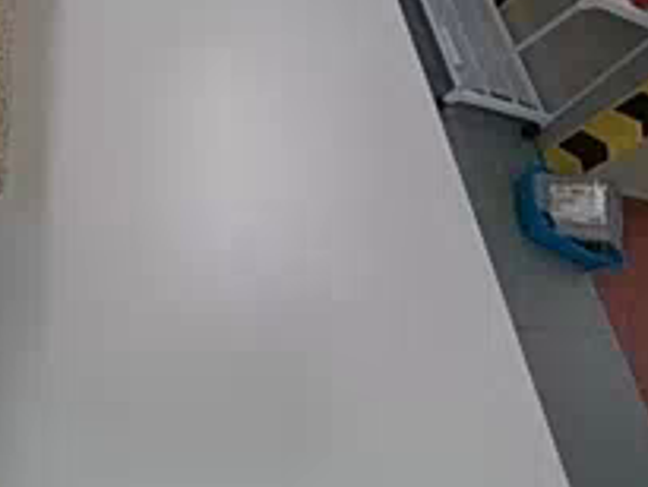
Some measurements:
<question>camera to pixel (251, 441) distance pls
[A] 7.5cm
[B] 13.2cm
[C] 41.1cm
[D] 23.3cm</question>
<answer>D</answer>
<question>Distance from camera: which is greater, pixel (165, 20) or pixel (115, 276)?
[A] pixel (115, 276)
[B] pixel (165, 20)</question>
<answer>B</answer>
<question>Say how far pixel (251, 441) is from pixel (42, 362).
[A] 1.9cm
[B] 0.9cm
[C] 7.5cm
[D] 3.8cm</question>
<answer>C</answer>
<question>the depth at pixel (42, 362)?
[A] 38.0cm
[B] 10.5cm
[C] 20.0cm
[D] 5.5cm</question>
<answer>C</answer>
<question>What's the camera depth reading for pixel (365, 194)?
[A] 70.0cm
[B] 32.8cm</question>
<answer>B</answer>
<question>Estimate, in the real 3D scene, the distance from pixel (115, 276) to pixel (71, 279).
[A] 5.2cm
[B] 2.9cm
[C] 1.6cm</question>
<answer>C</answer>
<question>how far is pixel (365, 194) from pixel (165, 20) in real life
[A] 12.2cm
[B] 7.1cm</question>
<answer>A</answer>
